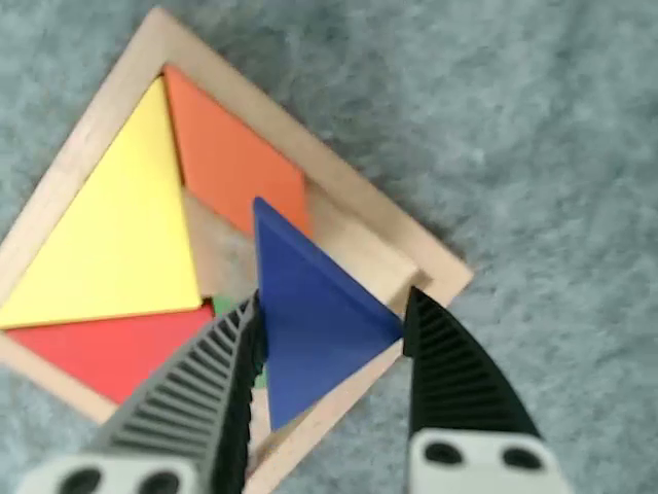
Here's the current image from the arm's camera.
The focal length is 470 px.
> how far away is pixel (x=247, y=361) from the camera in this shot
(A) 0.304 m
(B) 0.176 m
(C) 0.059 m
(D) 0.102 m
D
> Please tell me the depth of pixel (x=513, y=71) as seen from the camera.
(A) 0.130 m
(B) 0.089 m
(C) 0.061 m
A
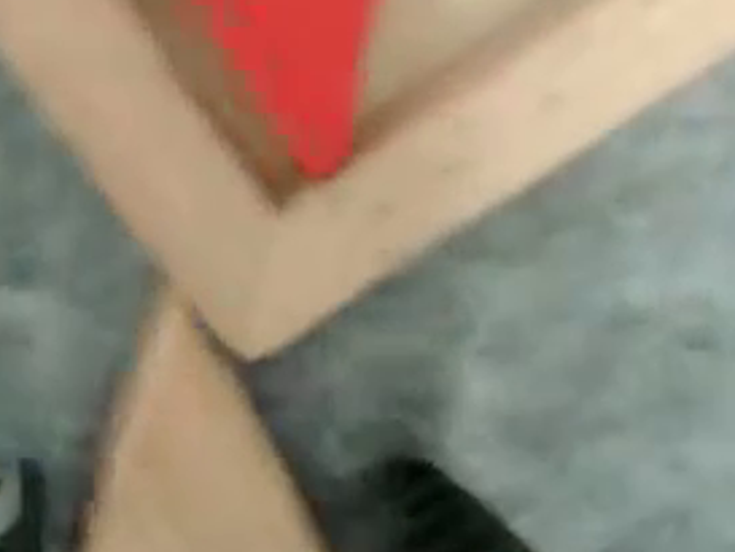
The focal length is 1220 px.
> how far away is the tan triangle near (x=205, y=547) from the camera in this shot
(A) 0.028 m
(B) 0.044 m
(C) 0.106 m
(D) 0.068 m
C
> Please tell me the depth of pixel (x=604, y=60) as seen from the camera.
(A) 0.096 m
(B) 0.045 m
A
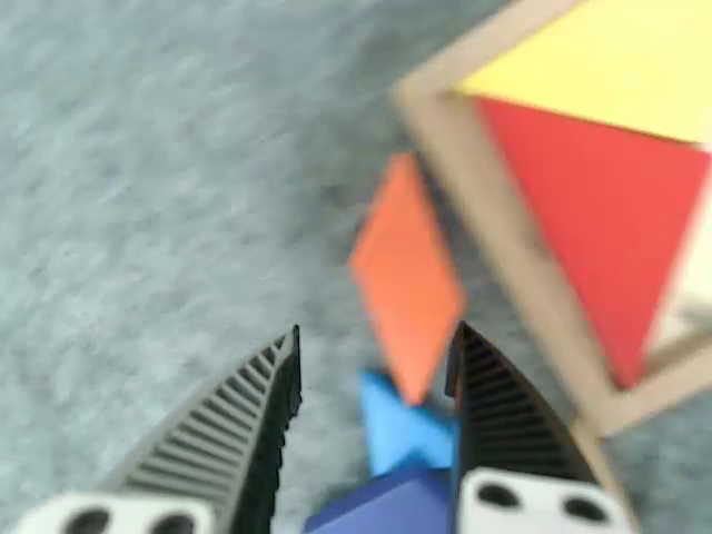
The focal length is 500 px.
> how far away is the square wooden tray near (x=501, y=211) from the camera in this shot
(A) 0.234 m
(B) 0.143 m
B
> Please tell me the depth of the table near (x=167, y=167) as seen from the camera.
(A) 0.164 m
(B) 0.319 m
A
